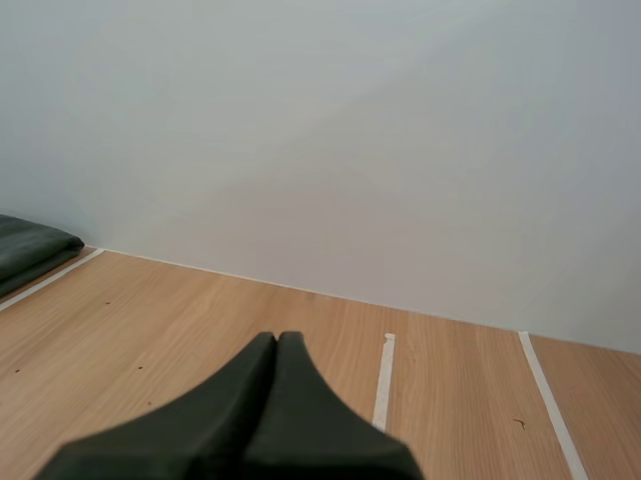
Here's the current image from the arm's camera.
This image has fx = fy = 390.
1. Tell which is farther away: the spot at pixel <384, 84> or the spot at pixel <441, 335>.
spot at pixel <441, 335>
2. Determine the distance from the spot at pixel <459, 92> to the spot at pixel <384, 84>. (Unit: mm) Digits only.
77
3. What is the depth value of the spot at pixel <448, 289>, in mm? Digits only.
489
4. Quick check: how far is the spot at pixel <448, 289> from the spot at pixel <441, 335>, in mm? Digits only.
59
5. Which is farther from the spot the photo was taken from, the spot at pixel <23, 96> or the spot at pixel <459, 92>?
spot at pixel <23, 96>
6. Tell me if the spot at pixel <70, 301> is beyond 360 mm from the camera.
Yes.
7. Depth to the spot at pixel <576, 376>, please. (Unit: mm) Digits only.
423
